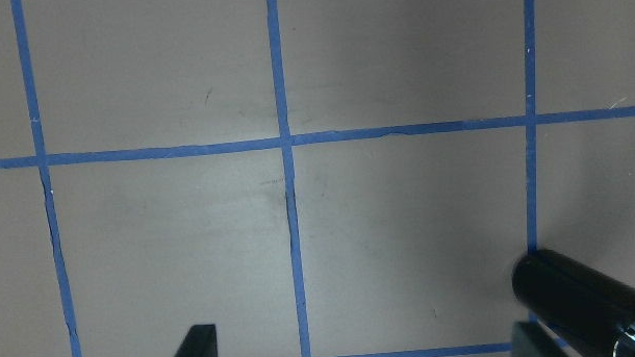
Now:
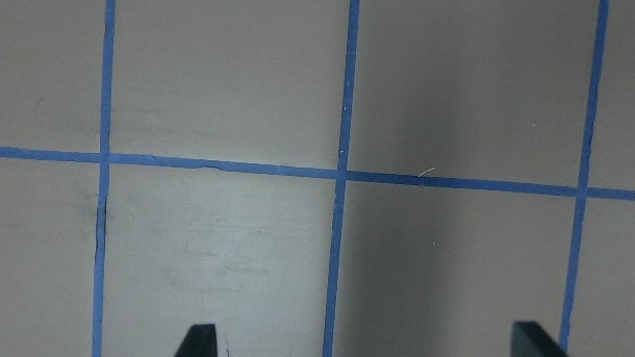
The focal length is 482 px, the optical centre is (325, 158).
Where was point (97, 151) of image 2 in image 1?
[277, 135]
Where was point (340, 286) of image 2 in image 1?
[540, 232]
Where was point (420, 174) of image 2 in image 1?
[611, 107]
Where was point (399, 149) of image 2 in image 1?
[587, 84]
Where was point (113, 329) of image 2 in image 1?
[317, 309]
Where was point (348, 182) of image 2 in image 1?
[538, 126]
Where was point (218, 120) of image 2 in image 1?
[397, 84]
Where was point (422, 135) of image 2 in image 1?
[610, 67]
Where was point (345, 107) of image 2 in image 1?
[527, 50]
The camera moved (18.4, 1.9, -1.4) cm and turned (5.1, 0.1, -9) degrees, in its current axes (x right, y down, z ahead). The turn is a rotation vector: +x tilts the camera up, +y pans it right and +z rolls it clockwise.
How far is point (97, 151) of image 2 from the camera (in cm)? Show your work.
In image 1: (277, 135)
Lens distortion: small
With the camera's turn undone = (277, 135) rotated by (-5.1, -0.1, 9) degrees = (277, 170)
Disparity in x = 277 - 97 = 180 px
Pixels from centre = 277 - 325 = -48 px
Depth = (focal length × move right - pixels from centre × move ahead) / disparity = (482 × 18.4 - (-48) × (-1.4)) / 180 = (8868.8 - 67.2) / 180 = 8801.6 / 180 = 48.9 cm
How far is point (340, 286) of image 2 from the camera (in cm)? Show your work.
In image 1: (540, 232)
Lens distortion: small
With the camera's turn undone = (540, 232) rotated by (-5.1, -0.1, 9) degrees = (526, 310)
Disparity in x = 526 - 340 = 186 px
Pixels from centre = 526 - 325 = 201 px
Depth = (focal length × move right - pixels from centre × move ahead) / disparity = (482 × 18.4 - 201 × (-1.4)) / 186 = (8868.8 - (-281.4)) / 186 = 9150.2 / 186 = 49.2 cm
